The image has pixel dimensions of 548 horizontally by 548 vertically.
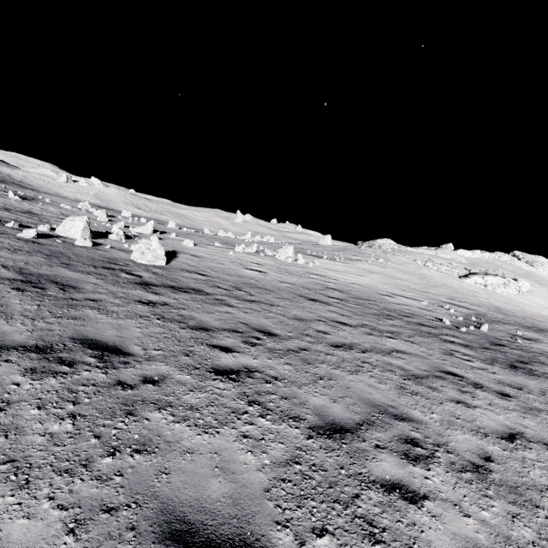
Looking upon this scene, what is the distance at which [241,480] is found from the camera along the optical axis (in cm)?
313

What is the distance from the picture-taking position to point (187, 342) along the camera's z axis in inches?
244

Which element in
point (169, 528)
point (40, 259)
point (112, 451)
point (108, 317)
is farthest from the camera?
point (40, 259)

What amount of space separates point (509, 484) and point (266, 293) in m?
10.0

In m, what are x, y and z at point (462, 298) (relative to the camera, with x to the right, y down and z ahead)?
(20.04, 2.59, 29.08)

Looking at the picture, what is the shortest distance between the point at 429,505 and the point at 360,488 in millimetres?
886

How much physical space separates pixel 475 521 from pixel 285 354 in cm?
428

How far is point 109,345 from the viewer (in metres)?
5.28

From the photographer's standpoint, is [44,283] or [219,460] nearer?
[219,460]

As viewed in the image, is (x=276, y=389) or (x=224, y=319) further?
(x=224, y=319)

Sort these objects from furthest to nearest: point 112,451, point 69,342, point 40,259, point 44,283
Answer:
point 40,259 → point 44,283 → point 69,342 → point 112,451

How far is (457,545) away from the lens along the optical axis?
9.87 feet

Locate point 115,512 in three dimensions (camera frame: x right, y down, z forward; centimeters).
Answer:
(-144, 216, 248)

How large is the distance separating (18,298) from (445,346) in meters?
14.0

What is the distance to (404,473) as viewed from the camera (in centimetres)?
388

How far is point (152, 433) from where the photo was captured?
3467mm

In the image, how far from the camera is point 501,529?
3350mm

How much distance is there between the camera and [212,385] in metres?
4.81

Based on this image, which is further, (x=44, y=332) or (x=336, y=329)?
(x=336, y=329)

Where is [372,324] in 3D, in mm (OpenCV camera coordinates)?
(4252, 2209, 11883)

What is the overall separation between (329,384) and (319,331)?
3.50 meters

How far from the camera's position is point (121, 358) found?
495 cm

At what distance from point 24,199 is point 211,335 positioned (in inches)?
1385
